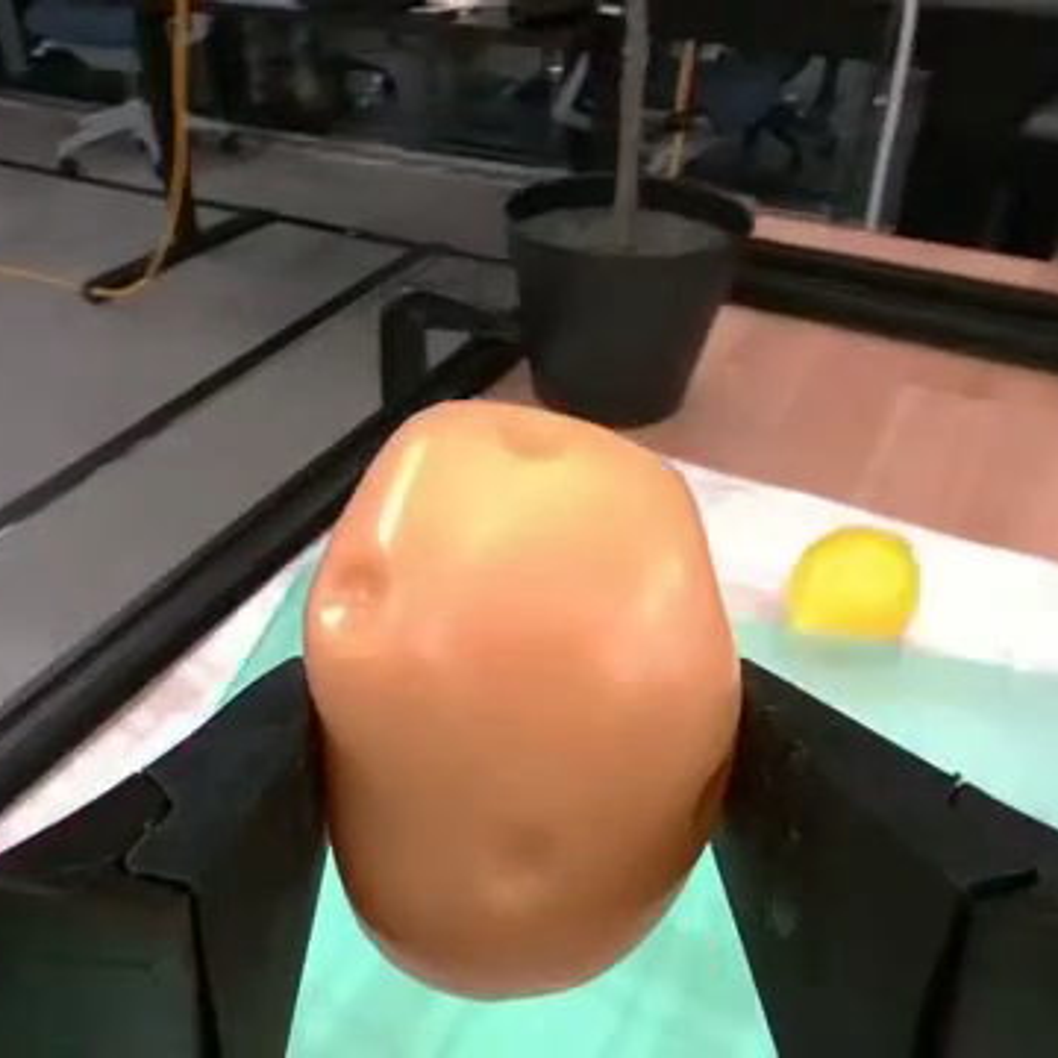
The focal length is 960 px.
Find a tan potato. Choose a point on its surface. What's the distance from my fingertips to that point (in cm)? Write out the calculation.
Where the fingertips would meet: pixel (523, 705), depth ≈ 11.0 cm
Tan potato: pixel (521, 642), depth ≈ 8.3 cm
Forward = object depth - fingertip depth = 8.3 - 11.0 = -2.7 cm
Right of the fingertips ≈ -0.3 cm
Down from the fingertips ≈ -1.0 cm
Total distance = √(forward² + right² + down²) = √((-2.7)² + (-0.3)² + (-1.0)²) = 2.9 cm
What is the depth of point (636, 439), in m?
0.475
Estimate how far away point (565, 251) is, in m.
0.425
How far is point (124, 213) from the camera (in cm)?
305.8
